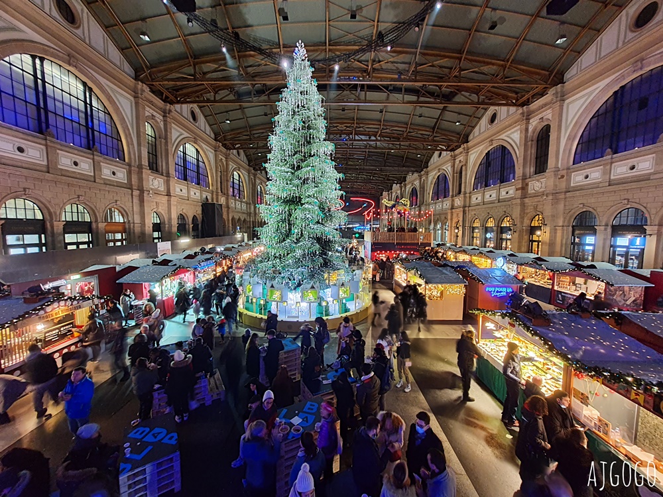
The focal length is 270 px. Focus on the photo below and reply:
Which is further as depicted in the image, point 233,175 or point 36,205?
point 233,175

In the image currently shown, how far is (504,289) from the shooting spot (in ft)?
37.0

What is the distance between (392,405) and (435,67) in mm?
20507

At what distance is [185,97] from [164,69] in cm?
361

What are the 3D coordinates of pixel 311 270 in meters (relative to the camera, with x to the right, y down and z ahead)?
(-0.73, 0.80, 10.14)

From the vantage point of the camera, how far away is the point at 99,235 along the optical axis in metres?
14.0

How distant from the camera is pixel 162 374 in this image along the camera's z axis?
5242 mm

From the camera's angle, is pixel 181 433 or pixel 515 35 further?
pixel 515 35

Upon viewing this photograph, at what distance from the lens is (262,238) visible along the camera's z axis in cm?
1052

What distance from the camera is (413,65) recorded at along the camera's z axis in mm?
16422

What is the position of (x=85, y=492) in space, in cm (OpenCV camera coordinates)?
(-237, 236, 264)

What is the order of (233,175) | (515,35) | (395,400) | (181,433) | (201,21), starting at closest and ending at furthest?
(181,433)
(395,400)
(201,21)
(515,35)
(233,175)

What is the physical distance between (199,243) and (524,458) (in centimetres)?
2074

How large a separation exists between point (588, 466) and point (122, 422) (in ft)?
22.6

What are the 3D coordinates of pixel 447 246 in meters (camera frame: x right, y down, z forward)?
(10.53, -0.15, 24.88)

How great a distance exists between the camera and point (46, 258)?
8.99 m

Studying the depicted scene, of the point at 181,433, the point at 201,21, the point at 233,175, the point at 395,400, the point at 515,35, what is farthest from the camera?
the point at 233,175

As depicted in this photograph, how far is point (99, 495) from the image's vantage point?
2.65 metres

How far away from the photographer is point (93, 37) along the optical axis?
13219mm

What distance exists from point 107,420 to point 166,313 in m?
6.64

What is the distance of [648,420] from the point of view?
3.55 metres

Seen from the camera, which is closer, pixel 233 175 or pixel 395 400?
pixel 395 400

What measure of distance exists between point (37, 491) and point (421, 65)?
832 inches
